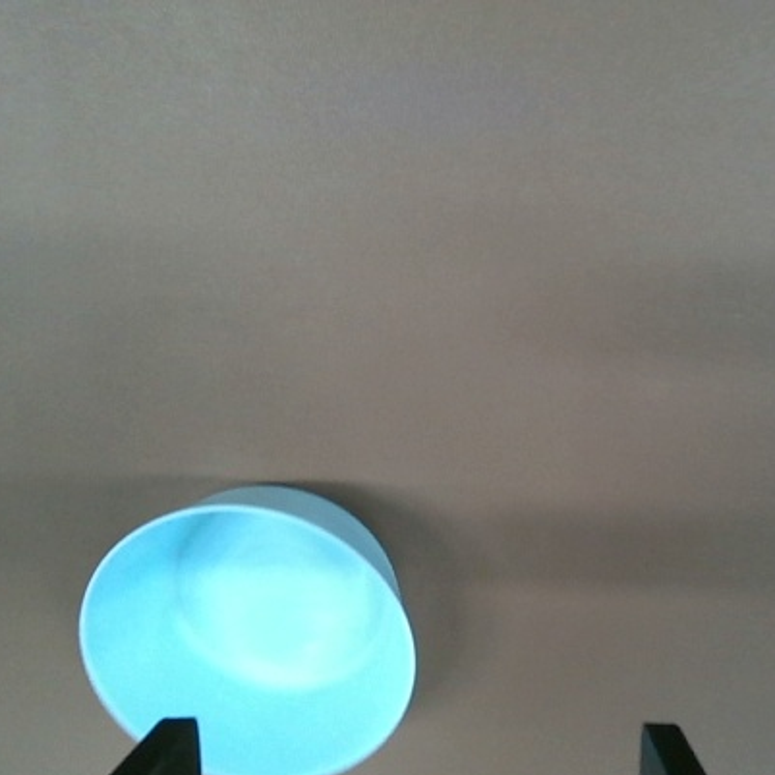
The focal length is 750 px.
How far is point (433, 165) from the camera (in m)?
0.246
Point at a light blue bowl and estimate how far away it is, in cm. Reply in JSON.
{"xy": [246, 613], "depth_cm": 30.9}
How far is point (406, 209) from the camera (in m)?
0.252
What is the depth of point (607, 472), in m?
0.285
